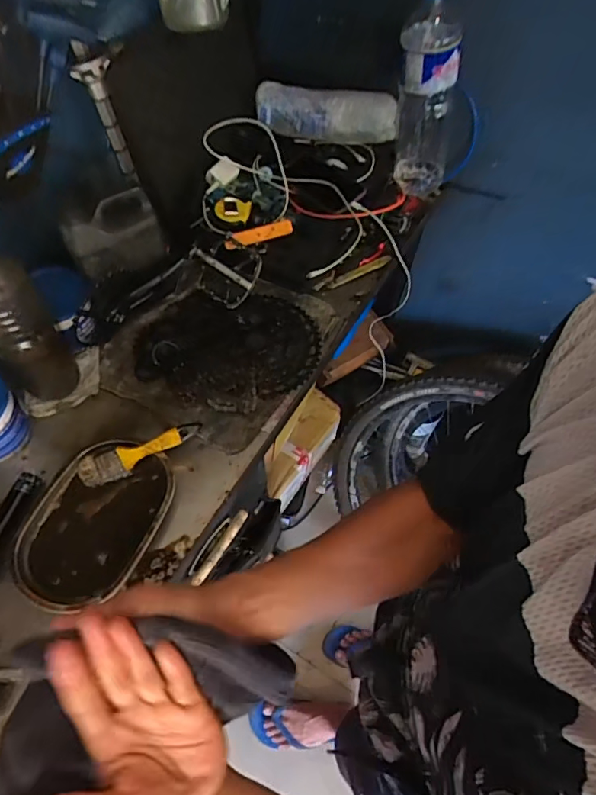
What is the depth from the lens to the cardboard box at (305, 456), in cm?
116.0
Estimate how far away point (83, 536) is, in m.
0.613
